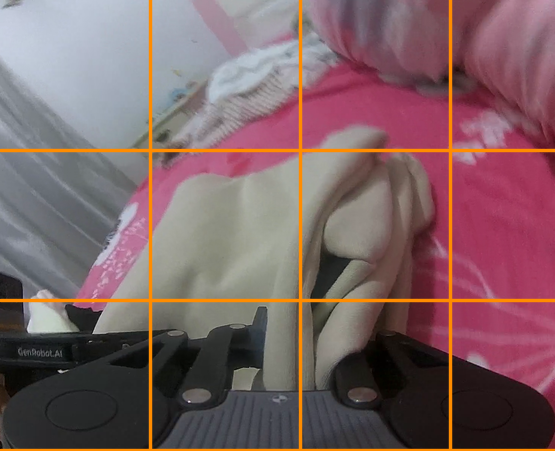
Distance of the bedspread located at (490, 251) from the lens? Approximately 13.4 centimeters
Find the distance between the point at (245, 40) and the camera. Approximately 115.1 centimeters
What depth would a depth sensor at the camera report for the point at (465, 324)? Approximately 12.1 centimeters
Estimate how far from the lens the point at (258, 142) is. Approximately 45.8 centimeters
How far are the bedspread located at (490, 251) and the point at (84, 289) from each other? Approximately 71.4 centimeters
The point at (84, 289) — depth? Approximately 53.8 centimeters
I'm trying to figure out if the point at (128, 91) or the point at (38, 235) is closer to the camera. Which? The point at (38, 235)
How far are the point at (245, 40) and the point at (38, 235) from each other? Approximately 136.3 centimeters
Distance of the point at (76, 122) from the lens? Approximately 126.1 centimeters
